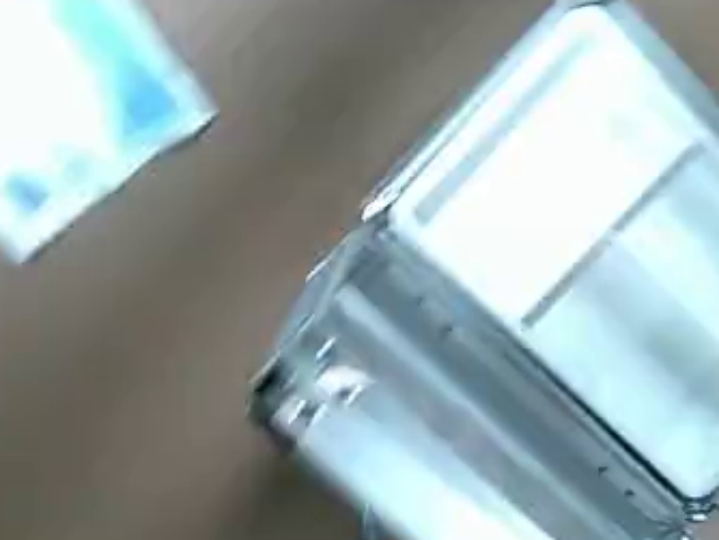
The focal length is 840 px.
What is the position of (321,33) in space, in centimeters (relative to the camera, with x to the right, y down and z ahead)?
(-2.2, -14.1, 51.2)

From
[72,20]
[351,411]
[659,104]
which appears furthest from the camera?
[72,20]

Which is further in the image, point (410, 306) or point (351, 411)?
point (410, 306)

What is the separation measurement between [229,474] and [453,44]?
0.30 metres

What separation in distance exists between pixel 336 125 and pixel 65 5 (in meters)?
0.17

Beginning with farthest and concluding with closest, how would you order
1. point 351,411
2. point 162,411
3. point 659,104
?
point 162,411 > point 659,104 > point 351,411

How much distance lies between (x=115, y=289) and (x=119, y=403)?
0.238 feet

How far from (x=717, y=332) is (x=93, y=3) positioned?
1.269 ft

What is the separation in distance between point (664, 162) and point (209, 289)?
284mm

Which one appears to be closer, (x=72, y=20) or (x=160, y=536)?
(x=72, y=20)

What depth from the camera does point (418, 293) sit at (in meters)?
0.37

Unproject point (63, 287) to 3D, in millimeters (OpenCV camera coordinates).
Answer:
(-179, 11, 522)

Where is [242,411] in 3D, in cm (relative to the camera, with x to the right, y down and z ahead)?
(-7.4, 9.1, 53.6)

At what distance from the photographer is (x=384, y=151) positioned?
0.52 meters

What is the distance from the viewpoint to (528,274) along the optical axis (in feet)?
1.22

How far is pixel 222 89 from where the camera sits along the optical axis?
1.682ft

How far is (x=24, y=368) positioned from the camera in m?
0.53

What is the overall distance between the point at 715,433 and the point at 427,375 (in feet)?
0.46

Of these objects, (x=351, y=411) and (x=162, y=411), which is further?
(x=162, y=411)

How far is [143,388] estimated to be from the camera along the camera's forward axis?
0.53 metres

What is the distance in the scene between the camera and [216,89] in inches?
20.17

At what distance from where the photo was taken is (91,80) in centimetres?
50.3

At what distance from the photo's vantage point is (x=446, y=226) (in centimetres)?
37.0
